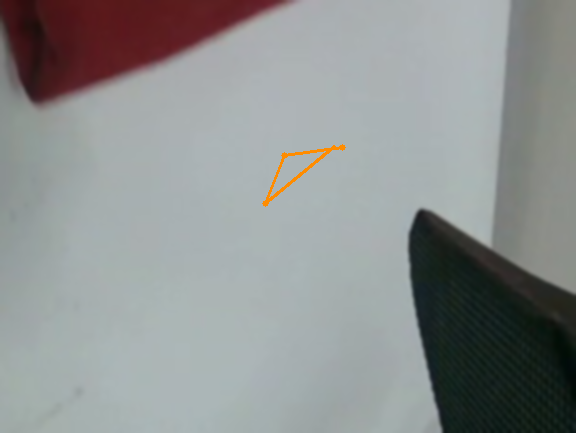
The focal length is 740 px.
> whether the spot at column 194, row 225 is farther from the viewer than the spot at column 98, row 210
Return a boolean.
true
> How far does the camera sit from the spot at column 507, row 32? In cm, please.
55.9
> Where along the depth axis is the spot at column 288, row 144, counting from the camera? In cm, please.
36.8
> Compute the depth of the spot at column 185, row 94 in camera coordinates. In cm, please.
28.9
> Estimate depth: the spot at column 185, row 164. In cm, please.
30.8
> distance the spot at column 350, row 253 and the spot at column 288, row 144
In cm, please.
13.8
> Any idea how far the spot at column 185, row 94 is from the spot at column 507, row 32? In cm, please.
35.1
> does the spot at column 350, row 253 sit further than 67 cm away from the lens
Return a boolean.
false
